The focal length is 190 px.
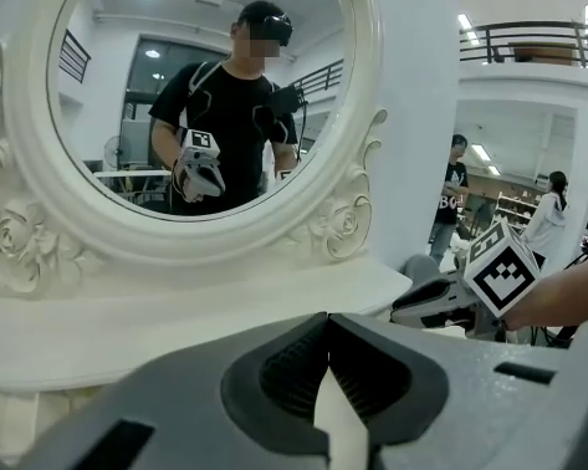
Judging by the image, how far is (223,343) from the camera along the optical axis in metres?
0.076

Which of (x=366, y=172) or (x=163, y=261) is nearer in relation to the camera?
(x=163, y=261)

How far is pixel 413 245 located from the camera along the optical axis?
2.022ft

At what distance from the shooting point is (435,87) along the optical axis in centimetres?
37.3

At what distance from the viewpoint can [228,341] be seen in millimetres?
78

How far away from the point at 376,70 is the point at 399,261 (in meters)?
0.581

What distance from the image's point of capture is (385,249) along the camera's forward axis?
516 millimetres

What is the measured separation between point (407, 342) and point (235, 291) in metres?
0.257

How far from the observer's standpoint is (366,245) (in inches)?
16.24

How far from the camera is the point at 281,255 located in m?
0.317

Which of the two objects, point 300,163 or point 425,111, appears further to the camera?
point 425,111

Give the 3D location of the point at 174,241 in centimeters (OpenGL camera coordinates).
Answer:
(-14.5, -0.9, -21.4)

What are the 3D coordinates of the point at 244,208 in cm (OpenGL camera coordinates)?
(-7.3, 3.8, -27.0)

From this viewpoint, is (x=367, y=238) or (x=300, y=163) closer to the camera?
(x=300, y=163)

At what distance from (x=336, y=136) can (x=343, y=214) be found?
0.138 m

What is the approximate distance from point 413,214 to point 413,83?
391mm

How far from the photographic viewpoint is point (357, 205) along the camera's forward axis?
1.169ft
